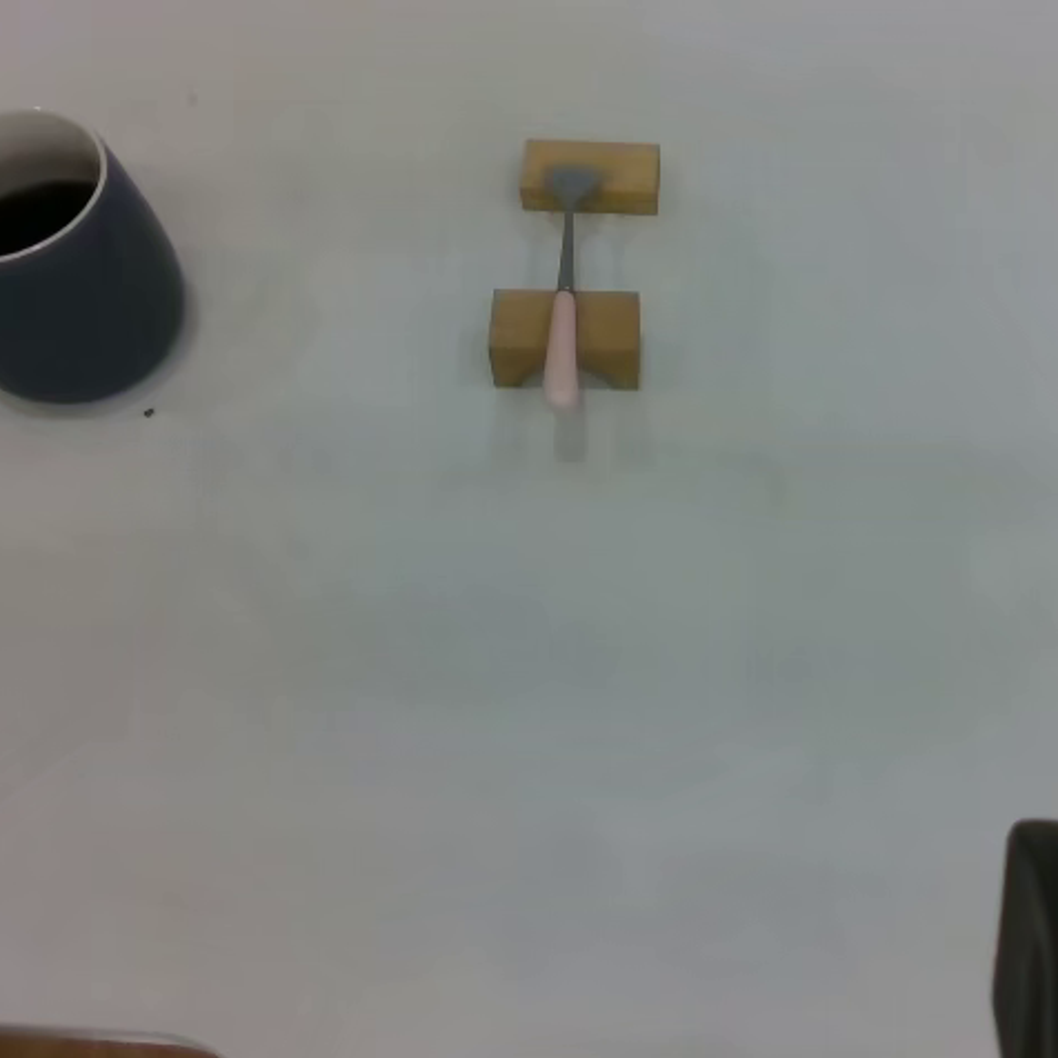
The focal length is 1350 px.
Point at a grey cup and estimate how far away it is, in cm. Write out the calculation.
Pixel: (70, 316)
Endpoints: (66, 118), (66, 401)
Size in pixels = 401 - 118 = 283 px
True size ≈ 11.2 cm
Distance from the camera = focal length * true size / size in pixels = 1350 * 11.2 / 283 = 53.4 cm
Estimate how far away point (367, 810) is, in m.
0.479
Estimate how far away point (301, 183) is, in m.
0.627
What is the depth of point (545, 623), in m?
0.517
